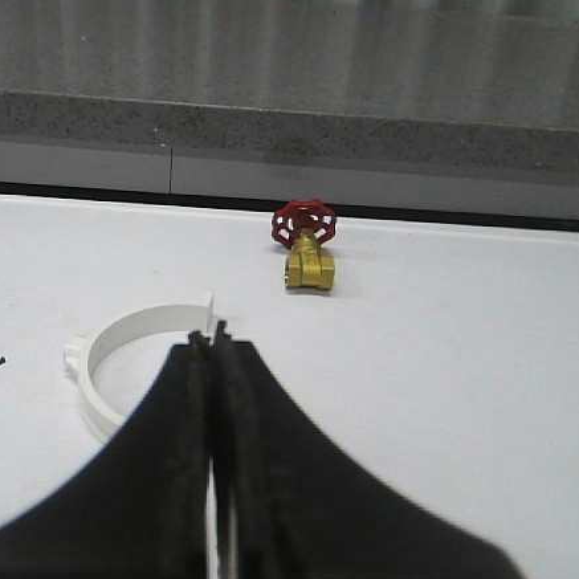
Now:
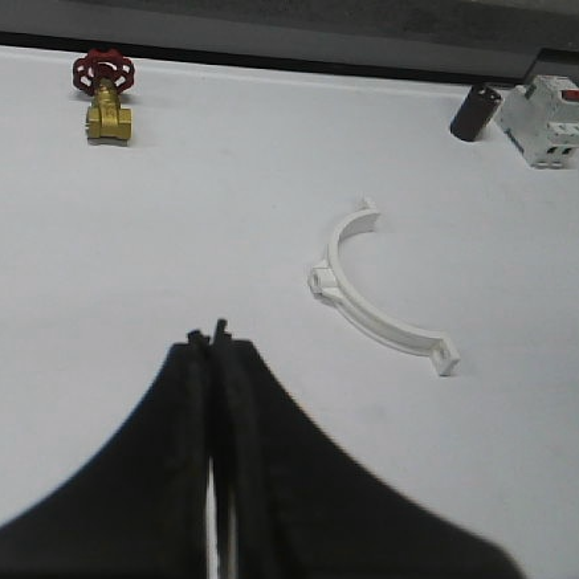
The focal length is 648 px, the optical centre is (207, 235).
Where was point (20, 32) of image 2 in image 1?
[221, 195]
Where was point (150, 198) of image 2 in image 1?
[360, 349]
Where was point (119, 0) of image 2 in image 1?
[320, 158]
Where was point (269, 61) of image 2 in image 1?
[485, 217]
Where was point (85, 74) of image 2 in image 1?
[284, 227]
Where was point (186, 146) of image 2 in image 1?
[397, 298]
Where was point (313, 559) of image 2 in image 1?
on the gripper
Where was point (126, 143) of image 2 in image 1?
[328, 293]
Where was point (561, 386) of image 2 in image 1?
out of view
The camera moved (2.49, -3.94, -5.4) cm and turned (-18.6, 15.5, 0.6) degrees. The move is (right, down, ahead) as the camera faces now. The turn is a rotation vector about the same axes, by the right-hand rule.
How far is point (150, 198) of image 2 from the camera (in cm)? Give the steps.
In image 1: (360, 349)
Lens distortion: small
Without the rotation = (360, 349) rotated by (18.6, -15.5, -0.6) degrees = (180, 135)
Parallax in y = 135 - 198 = -63 px
Pixels from centre = 135 - 235 = -100 px
Depth = (focal length × move down - pixels from centre × move ahead) / parallax = (648 × (-3.94) - (-100) × (-5.4)) / (-63) = (-2553.12 - 540) / (-63) = -3093.12 / (-63) = 49.1 cm
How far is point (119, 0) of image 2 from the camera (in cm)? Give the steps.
In image 1: (320, 158)
Lens distortion: small
Without the rotation = (320, 158) rotated by (18.6, -15.5, -0.6) degrees = (142, -72)
Parallax in y = -72 - 0 = -72 px
Pixels from centre = -72 - 235 = -307 px
Depth = (focal length × move down - pixels from centre × move ahead) / parallax = (648 × (-3.94) - (-307) × (-5.4)) / (-72) = (-2553.12 - 1657.8) / (-72) = -4210.92 / (-72) = 58.5 cm
